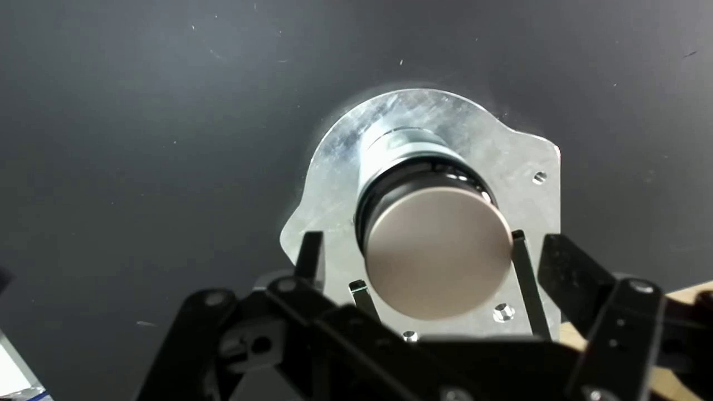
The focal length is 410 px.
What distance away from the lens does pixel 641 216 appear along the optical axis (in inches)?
11.33

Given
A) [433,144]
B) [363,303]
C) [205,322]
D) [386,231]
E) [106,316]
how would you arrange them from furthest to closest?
[106,316], [363,303], [433,144], [386,231], [205,322]

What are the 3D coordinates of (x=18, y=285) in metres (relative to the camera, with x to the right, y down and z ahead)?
(-0.265, 0.065, 0.318)

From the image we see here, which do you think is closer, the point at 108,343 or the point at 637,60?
the point at 637,60

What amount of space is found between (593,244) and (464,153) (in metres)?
0.126

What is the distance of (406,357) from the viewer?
0.081 m

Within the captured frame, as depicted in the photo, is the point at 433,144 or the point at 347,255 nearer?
the point at 433,144

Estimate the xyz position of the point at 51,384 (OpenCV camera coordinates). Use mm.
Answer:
(-263, 155, 349)

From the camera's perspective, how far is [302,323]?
98 millimetres

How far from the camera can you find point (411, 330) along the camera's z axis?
301 millimetres

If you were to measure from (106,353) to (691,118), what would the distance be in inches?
18.29

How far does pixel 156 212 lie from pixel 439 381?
10.80 inches

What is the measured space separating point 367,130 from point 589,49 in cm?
14.6

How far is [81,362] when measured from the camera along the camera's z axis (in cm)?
34.0

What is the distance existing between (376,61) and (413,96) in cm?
3.6

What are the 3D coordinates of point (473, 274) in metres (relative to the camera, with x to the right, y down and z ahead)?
(0.042, 0.027, 0.151)

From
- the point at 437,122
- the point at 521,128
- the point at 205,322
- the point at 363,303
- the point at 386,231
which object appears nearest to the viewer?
the point at 205,322

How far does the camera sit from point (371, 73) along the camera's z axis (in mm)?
260

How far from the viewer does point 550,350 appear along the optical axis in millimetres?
94

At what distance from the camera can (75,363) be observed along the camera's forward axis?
34.1 cm

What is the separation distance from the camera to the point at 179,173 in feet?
0.933

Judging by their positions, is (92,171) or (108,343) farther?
(108,343)

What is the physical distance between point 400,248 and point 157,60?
212mm
